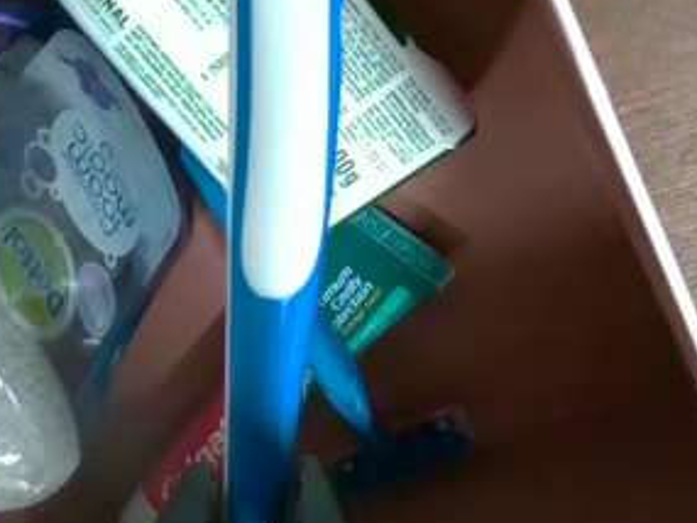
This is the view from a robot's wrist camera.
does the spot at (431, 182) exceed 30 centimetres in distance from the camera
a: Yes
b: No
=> b
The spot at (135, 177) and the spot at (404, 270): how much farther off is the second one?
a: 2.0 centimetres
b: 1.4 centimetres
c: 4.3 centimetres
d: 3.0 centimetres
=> c
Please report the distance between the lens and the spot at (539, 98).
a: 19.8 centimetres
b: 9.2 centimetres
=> a
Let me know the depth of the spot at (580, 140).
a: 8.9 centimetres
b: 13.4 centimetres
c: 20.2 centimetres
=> c
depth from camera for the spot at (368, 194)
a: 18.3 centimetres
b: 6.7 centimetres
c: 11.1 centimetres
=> a
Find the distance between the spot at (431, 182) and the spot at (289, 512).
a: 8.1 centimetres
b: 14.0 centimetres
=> b
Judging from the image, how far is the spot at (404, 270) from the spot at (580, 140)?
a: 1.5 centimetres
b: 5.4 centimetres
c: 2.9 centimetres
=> b
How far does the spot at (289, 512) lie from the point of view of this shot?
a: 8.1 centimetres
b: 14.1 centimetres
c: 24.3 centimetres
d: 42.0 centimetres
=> a
